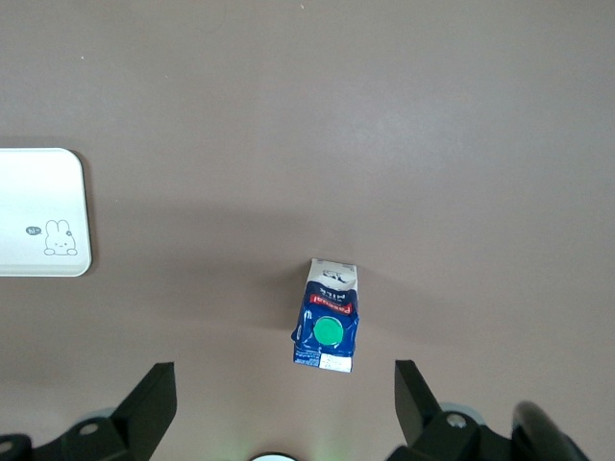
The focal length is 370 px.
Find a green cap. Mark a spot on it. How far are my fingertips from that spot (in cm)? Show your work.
Where the fingertips would meet: at (285, 367), depth ≈ 16.4 cm
Green cap: at (328, 328), depth ≈ 44.4 cm
Forward = object depth - fingertip depth = 44.4 - 16.4 = 28.0 cm
Right of the fingertips ≈ 3.3 cm
Down from the fingertips ≈ 5.6 cm
Straight-line distance = √(forward² + right² + down²) = √(28.0² + 3.3² + 5.6²) = 28.7 cm
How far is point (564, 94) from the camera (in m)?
0.566
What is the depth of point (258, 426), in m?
0.699
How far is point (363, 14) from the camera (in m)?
0.559
